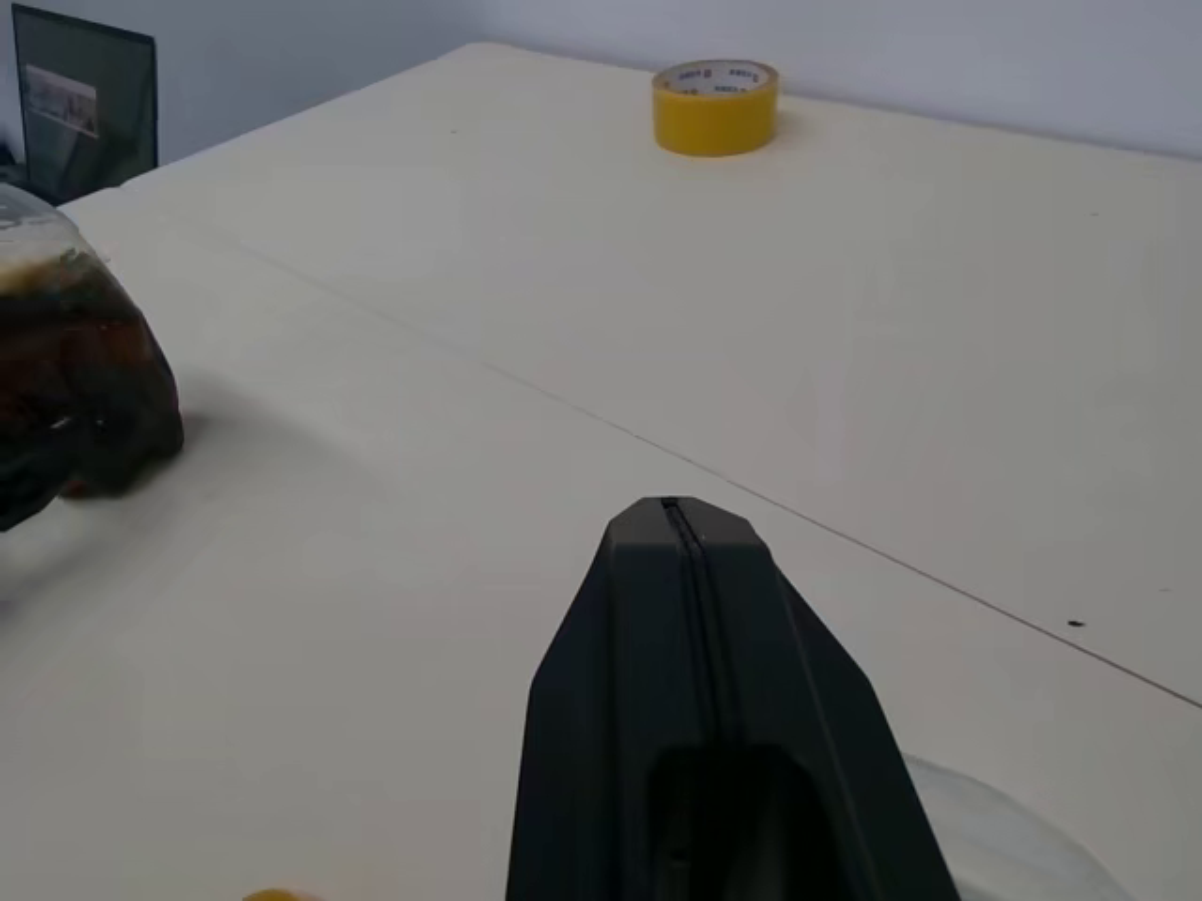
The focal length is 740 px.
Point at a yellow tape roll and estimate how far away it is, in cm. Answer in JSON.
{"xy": [716, 106], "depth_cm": 47.9}
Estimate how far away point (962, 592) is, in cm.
23.9
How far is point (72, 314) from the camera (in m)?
0.27
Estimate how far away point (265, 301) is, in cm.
41.1
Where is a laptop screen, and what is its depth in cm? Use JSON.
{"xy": [87, 117], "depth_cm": 83.0}
